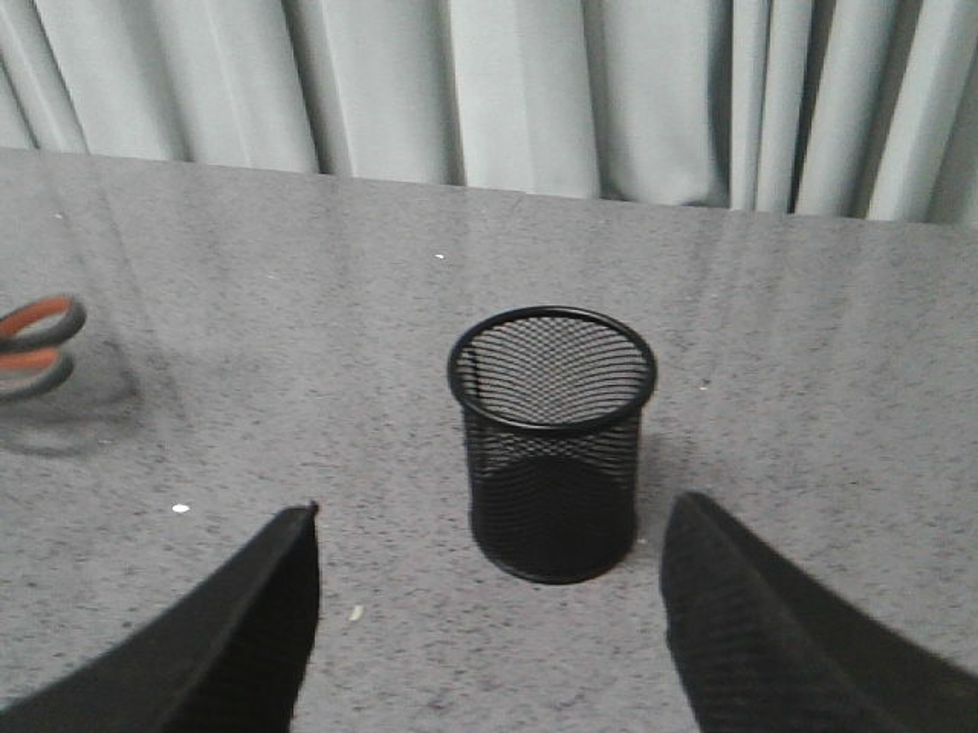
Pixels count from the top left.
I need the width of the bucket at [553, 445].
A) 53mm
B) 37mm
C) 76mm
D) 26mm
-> C
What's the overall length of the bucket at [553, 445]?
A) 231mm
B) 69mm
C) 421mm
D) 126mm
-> D
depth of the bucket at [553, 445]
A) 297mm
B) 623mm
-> A
